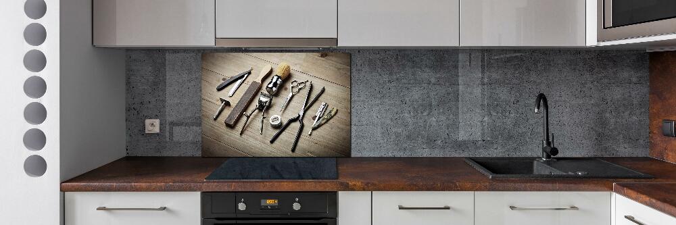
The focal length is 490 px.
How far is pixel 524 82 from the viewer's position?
252 centimetres

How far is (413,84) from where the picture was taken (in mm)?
2527

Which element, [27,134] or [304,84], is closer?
[27,134]

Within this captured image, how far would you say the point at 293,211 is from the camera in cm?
187

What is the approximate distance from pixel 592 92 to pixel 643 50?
0.33 meters

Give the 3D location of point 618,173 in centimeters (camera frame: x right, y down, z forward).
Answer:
(116, 25, 202)

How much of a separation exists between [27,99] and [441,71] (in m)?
1.85

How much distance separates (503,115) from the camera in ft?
8.30

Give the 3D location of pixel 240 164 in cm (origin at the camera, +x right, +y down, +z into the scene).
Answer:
(-45, 24, 228)

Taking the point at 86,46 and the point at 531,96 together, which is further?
the point at 531,96

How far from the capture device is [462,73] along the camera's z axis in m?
2.52

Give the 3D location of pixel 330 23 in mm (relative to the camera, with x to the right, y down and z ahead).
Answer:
(-31, -389, 2154)

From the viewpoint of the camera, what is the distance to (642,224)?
64.5 inches

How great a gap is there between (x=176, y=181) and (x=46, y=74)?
0.64 meters

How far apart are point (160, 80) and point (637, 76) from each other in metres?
2.44

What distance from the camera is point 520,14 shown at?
2.15 meters

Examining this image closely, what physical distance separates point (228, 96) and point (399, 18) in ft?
3.19

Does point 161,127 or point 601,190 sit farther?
point 161,127

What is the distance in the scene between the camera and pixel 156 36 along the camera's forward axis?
2146 millimetres

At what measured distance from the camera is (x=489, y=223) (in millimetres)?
1889

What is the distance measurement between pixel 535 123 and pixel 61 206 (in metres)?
2.20
